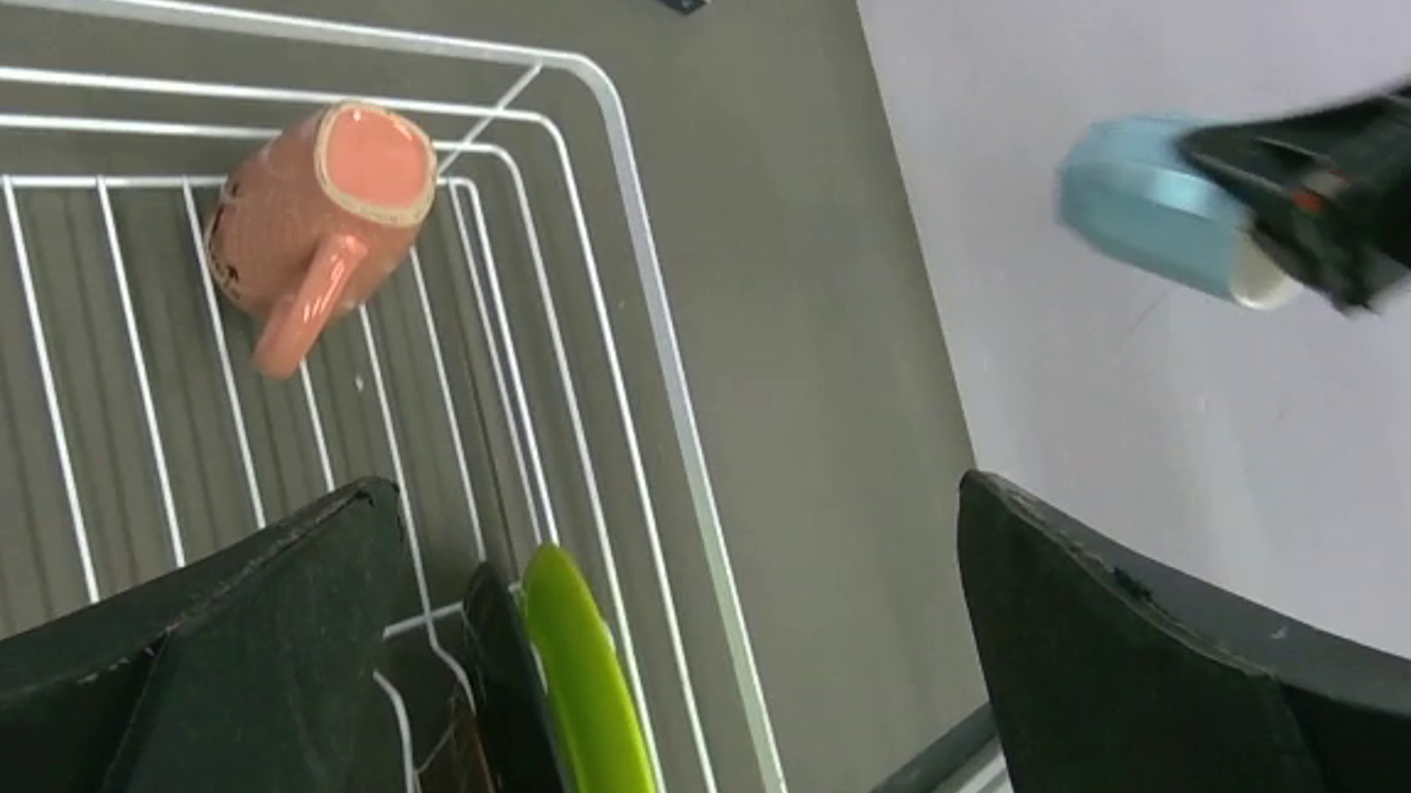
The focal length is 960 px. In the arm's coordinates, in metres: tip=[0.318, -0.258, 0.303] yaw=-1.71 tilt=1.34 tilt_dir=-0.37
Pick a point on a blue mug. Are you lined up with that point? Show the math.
Blue mug: at (1132, 197)
Going straight down, the gripper lands at: (136, 633)
Gap right in the picture ~ 0.327 m
Gap up in the picture ~ 0.207 m
Picture right, in the arm's axes = (cos(yaw), sin(yaw)) = (cos(-1.71), sin(-1.71)) = (-0.139, -0.990)
Picture up, in the arm's axes = (-sin(yaw), cos(yaw)) = (0.990, -0.139)
Move = gap right * picture right + gap up * picture up = 0.327 * (-0.139, -0.990) + 0.207 * (0.990, -0.139) = (0.159, -0.353) m
Goal = tip + move = (0.318, -0.258) + (0.159, -0.353) = (0.477, -0.611) m
Length of the move = sqrt(0.159**2 + (-0.353)**2) = 0.387 m
Lined up (within 0.02 m)? 0.387 >= 0.02, so no
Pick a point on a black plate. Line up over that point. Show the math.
Black plate: at (533, 777)
Going straight down, the gripper lands at: (136, 633)
Gap right in the picture ~ 0.091 m
Gap up in the picture ~ -0.046 m
Picture right, in the arm's axes = (cos(yaw), sin(yaw)) = (cos(-1.71), sin(-1.71)) = (-0.139, -0.990)
Picture up, in the arm's axes = (-sin(yaw), cos(yaw)) = (0.990, -0.139)
Move = gap right * picture right + gap up * picture up = 0.091 * (-0.139, -0.990) + (-0.046) * (0.990, -0.139) = (-0.058, -0.084) m
Goal = tip + move = (0.318, -0.258) + (-0.058, -0.084) = (0.260, -0.342) m
Length of the move = sqrt((-0.058)**2 + (-0.084)**2) = 0.102 m
Lined up before the move (within 0.02 m)? 0.102 >= 0.02, so no
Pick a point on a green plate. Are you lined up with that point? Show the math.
Green plate: at (587, 688)
Going straight down, the gripper lands at: (136, 633)
Gap right in the picture ~ 0.115 m
Gap up in the picture ~ -0.018 m
Picture right, in the arm's axes = (cos(yaw), sin(yaw)) = (cos(-1.71), sin(-1.71)) = (-0.139, -0.990)
Picture up, in the arm's axes = (-sin(yaw), cos(yaw)) = (0.990, -0.139)
Move = gap right * picture right + gap up * picture up = 0.115 * (-0.139, -0.990) + (-0.018) * (0.990, -0.139) = (-0.034, -0.111) m
Goal = tip + move = (0.318, -0.258) + (-0.034, -0.111) = (0.284, -0.369) m
Length of the move = sqrt((-0.034)**2 + (-0.111)**2) = 0.116 m
Lined up (within 0.02 m)? 0.116 >= 0.02, so no
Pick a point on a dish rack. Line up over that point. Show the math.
Dish rack: at (84, 433)
Going straight down, the gripper lands at: (136, 633)
Gap right in the picture ~ -0.032 m
Gap up in the picture ~ 0.067 m
Picture right, in the arm's axes = (cos(yaw), sin(yaw)) = (cos(-1.71), sin(-1.71)) = (-0.139, -0.990)
Picture up, in the arm's axes = (-sin(yaw), cos(yaw)) = (0.990, -0.139)
Move = gap right * picture right + gap up * picture up = -0.032 * (-0.139, -0.990) + 0.067 * (0.990, -0.139) = (0.071, 0.022) m
Goal = tip + move = (0.318, -0.258) + (0.071, 0.022) = (0.389, -0.236) m
Length of the move = sqrt(0.071**2 + 0.022**2) = 0.074 m
Lined up before the move (within 0.02 m)? 0.074 >= 0.02, so no
